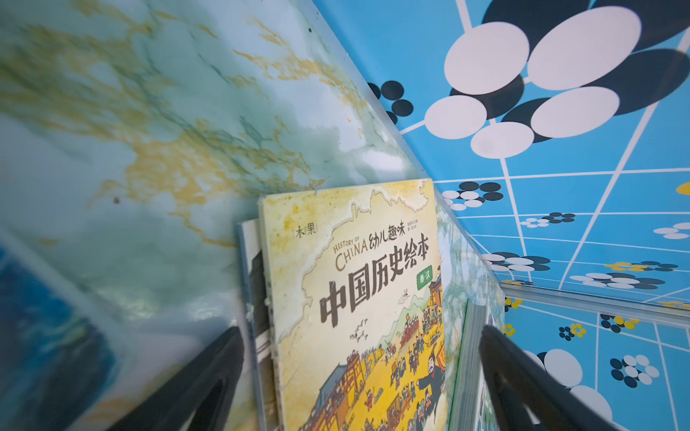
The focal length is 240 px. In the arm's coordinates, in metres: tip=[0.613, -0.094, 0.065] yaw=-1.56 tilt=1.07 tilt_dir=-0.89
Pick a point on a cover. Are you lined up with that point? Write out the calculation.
Cover: at (353, 259)
Going straight down, the gripper lands at: (304, 323)
Gap right in the picture ≈ 0.034 m
Gap up in the picture ≈ 0.024 m
Picture right, in the arm's axes = (cos(yaw), sin(yaw)) = (cos(-1.56), sin(-1.56)) = (0.011, -1.000)
Picture up, in the arm's axes = (-sin(yaw), cos(yaw)) = (1.000, 0.011)
Move = gap right * picture right + gap up * picture up = 0.034 * (0.011, -1.000) + 0.024 * (1.000, 0.011) = (0.024, -0.034) m
Target = tip + move = (0.613, -0.094) + (0.024, -0.034) = (0.637, -0.128) m
Length of the move = sqrt(0.024^2 + (-0.034)^2) = 0.042 m
Lined up (within 0.02 m)? 0.042 >= 0.02, so no
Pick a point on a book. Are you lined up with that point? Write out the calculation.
Book: at (250, 238)
Going straight down, the gripper lands at: (304, 323)
Gap right in the picture ≈ -0.027 m
Gap up in the picture ≈ 0.037 m
Picture right, in the arm's axes = (cos(yaw), sin(yaw)) = (cos(-1.56), sin(-1.56)) = (0.011, -1.000)
Picture up, in the arm's axes = (-sin(yaw), cos(yaw)) = (1.000, 0.011)
Move = gap right * picture right + gap up * picture up = -0.027 * (0.011, -1.000) + 0.037 * (1.000, 0.011) = (0.037, 0.027) m
Target = tip + move = (0.613, -0.094) + (0.037, 0.027) = (0.650, -0.067) m
Length of the move = sqrt(0.037^2 + 0.027^2) = 0.046 m
Lined up (within 0.02 m)? 0.046 >= 0.02, so no
